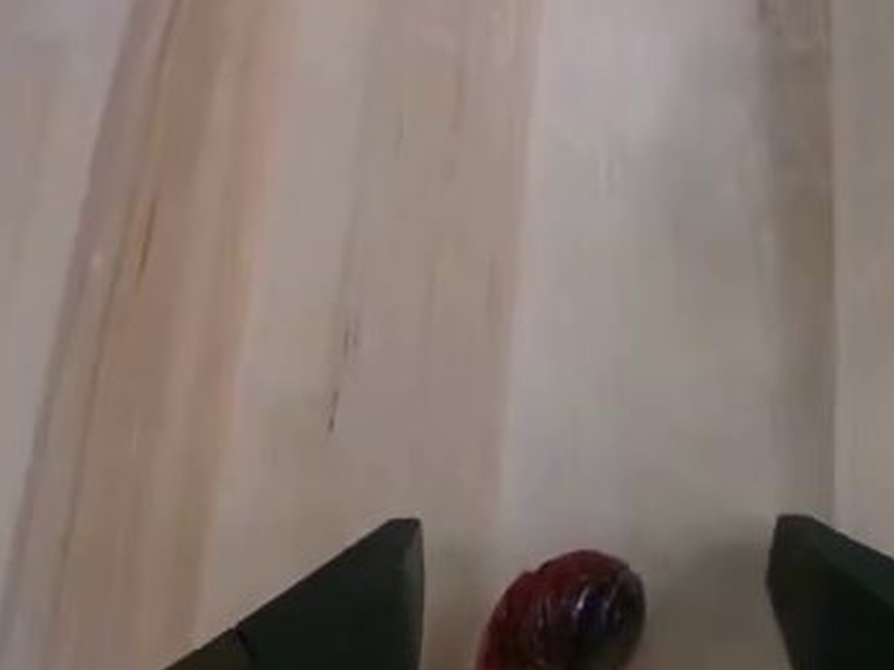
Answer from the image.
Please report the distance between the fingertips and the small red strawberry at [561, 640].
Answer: 2.2 cm
